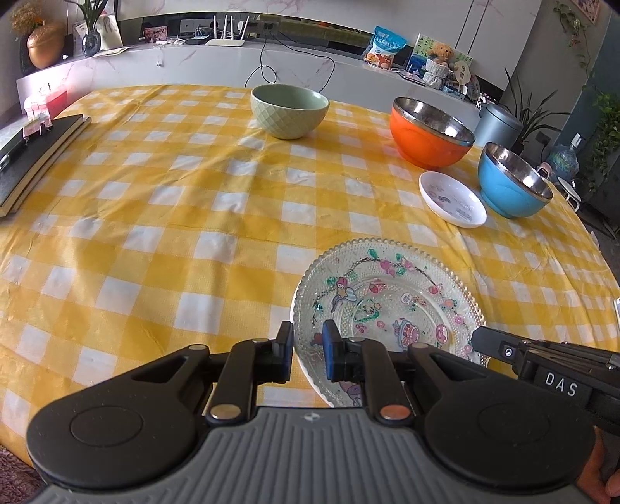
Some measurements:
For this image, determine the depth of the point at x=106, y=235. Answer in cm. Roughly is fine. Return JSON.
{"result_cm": 20}
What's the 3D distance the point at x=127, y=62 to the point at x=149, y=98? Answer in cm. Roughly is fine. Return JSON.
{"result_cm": 131}
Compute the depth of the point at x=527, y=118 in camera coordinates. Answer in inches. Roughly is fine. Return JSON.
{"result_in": 54}
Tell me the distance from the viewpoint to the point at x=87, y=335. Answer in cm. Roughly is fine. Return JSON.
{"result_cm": 15}
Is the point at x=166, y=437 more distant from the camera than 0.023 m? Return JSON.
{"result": true}
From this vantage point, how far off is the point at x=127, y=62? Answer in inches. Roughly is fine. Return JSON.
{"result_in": 43}
